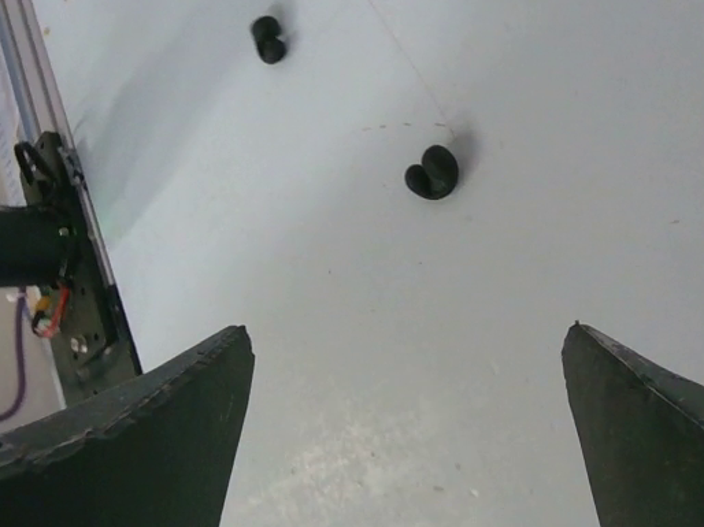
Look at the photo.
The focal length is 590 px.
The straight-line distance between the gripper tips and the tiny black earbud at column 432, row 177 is 13.7 centimetres.
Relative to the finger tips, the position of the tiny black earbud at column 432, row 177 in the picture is higher.
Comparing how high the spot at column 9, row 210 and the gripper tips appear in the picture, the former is higher.
